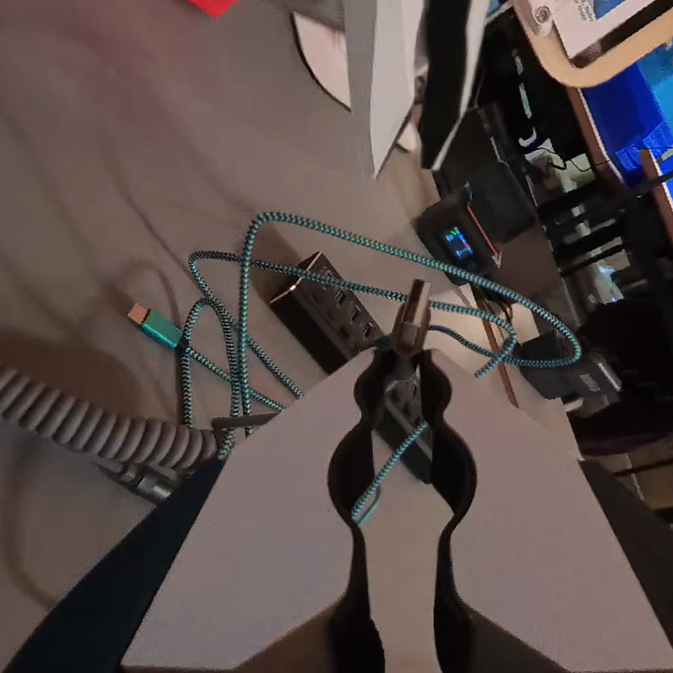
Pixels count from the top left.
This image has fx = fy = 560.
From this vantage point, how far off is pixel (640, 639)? Pixel (640, 639) sits about 5.9 cm away.
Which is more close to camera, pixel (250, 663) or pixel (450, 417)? Pixel (250, 663) is in front.
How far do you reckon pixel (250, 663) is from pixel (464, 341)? approx 47.8 cm
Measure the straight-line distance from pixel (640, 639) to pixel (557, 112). Close to 205.5 cm.
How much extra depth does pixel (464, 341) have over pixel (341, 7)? That's about 34.3 cm.
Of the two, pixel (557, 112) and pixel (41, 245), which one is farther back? That would be pixel (557, 112).
